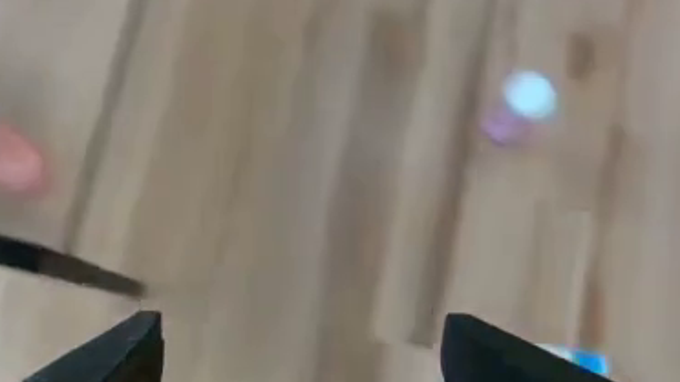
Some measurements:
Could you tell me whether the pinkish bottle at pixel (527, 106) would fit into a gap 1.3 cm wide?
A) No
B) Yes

A

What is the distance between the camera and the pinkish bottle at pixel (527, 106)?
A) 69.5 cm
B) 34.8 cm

B

